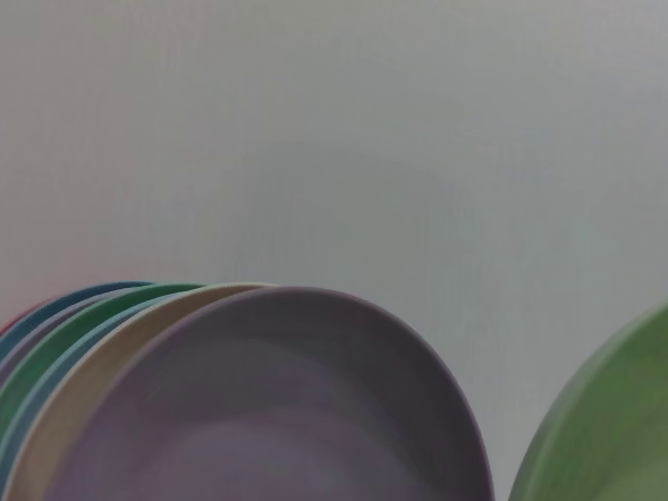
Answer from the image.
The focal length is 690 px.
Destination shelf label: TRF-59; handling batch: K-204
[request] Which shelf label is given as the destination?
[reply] The destination shelf label is TRF-59.
[request] How far from the camera would you say the surface at (271, 18) is? In centimeters, please.
[reply] 49
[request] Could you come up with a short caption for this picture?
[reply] Colorful dishes against a pale wall
[request] Report the depth value at the surface at (345, 385). In centimeters, please.
[reply] 31
[request] Which one is closer to the lens, the lilac plate at (273, 430) or the surface at (617, 246), in this image?
[reply] lilac plate at (273, 430)
[request] Distance of the surface at (575, 167) from the lens? In centimeters, please.
[reply] 58
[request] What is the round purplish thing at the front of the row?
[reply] A plate or shallow bowl
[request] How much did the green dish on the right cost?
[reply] Can't tell from the photo.
